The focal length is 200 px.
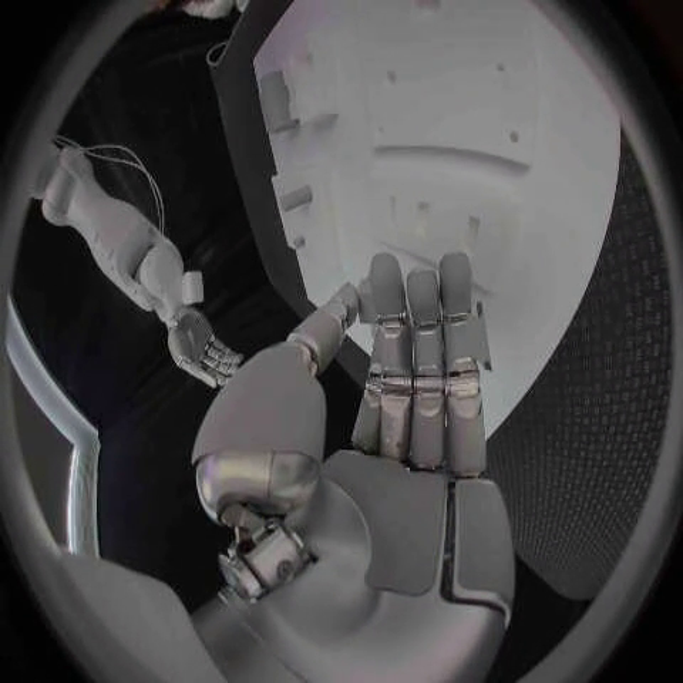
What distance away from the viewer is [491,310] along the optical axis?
0.110m

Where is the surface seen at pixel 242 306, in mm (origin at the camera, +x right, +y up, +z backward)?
(-660, 189, -1155)

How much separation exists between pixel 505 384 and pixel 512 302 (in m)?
0.061

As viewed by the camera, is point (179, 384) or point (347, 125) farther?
point (179, 384)

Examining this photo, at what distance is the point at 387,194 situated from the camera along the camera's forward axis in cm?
13.0

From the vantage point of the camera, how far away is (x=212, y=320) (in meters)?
1.081

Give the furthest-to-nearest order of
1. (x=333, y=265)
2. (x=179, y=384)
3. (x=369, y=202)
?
(x=179, y=384) > (x=333, y=265) > (x=369, y=202)

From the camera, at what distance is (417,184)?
107 mm

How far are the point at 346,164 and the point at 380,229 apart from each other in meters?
0.058

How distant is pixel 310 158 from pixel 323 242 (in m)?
0.084

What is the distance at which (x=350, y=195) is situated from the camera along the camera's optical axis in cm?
16.1

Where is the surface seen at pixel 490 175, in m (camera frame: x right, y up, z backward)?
(0.079, 0.072, -0.071)

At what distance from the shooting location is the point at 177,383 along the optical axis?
2.976ft

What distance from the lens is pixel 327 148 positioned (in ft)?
0.490

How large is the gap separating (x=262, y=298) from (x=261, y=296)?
0.018 meters

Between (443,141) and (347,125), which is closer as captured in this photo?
(443,141)

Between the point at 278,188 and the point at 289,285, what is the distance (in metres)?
0.269

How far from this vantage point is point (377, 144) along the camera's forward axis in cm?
10.7

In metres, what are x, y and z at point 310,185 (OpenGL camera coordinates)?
(-0.036, 0.138, -0.185)

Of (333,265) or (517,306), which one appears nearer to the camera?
(517,306)

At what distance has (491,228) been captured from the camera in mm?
84

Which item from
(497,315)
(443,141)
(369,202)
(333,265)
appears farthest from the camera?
(333,265)

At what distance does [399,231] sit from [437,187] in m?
0.046
